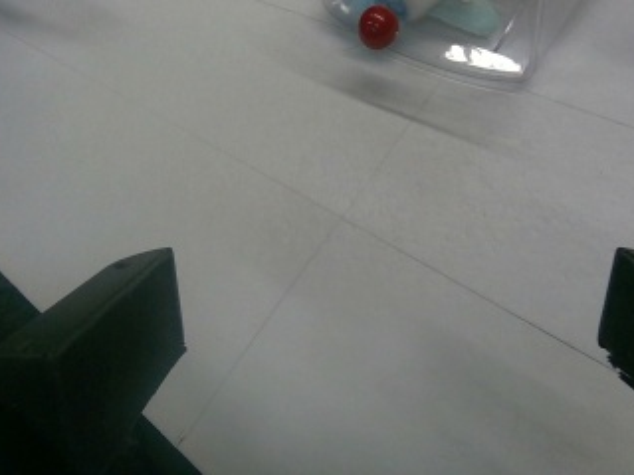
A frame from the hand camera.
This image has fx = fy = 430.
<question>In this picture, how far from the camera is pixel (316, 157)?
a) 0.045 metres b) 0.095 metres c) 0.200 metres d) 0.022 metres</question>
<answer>c</answer>
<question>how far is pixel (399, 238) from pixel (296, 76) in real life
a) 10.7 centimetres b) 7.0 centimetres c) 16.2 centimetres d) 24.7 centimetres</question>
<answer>a</answer>
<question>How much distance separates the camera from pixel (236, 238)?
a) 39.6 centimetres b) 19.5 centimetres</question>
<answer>b</answer>
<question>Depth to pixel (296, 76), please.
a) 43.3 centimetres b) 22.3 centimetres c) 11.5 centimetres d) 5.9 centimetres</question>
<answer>b</answer>
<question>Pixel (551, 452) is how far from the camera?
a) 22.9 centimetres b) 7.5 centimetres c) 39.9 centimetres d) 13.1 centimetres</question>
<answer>d</answer>
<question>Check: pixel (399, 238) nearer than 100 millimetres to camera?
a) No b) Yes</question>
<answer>a</answer>
